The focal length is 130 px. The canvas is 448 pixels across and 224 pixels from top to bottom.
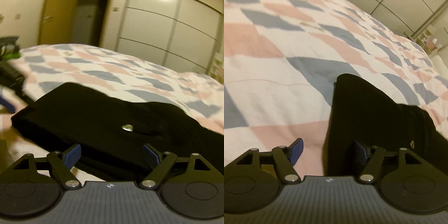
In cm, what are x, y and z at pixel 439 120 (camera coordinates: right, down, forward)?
(49.7, 4.2, 46.5)

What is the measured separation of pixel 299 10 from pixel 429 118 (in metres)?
0.572

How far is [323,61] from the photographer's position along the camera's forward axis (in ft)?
0.775

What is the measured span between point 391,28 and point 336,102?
7.622ft

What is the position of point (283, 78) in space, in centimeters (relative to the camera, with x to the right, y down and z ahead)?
(-7.7, -5.0, 17.5)

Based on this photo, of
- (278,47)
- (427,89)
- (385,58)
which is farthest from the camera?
(427,89)

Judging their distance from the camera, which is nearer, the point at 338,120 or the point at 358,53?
the point at 338,120

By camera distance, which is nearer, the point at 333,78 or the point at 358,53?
the point at 333,78

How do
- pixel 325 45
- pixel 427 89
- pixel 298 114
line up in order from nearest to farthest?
pixel 298 114 → pixel 325 45 → pixel 427 89

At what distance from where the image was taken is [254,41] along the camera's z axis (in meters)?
0.175

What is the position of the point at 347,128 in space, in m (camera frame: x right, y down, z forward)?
(0.016, 0.022, 0.172)

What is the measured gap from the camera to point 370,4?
1440mm

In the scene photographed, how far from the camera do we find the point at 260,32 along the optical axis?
195mm

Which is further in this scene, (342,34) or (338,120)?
(342,34)

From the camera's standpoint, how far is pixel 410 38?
1418 mm

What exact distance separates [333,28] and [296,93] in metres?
0.346

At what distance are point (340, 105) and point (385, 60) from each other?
0.403m

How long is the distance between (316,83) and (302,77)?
0.025 metres

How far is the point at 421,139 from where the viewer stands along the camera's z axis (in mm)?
263

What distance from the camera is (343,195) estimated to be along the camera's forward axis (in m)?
0.049

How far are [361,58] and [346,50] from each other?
5.9 cm

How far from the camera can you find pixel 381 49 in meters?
0.519

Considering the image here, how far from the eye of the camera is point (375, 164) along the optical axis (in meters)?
0.073
